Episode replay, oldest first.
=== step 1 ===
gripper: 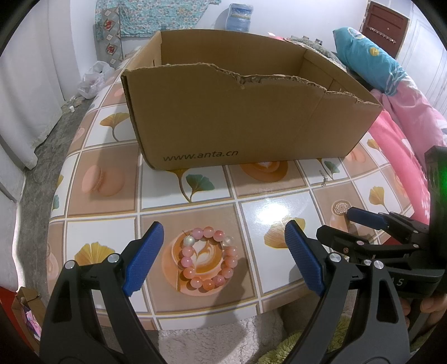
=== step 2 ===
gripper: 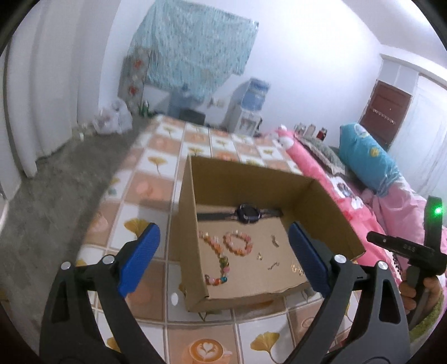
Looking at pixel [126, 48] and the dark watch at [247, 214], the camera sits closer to the dark watch at [247, 214].
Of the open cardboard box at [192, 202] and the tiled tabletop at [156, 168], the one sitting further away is the tiled tabletop.
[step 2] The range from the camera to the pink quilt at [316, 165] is 63.9 cm.
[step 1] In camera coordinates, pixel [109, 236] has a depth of 12.8 cm.
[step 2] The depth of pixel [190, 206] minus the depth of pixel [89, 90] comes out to -80.7 cm.
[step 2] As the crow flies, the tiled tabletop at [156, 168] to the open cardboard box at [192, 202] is 23.4 cm.
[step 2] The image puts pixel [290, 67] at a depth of 168.1 cm.
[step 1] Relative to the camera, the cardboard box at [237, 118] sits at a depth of 13.3 cm.
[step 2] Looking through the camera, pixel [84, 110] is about 109.7 cm away.
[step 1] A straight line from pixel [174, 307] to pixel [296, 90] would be 20.3 cm long.
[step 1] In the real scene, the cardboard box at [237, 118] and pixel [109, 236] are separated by 15.8 cm, point to point.
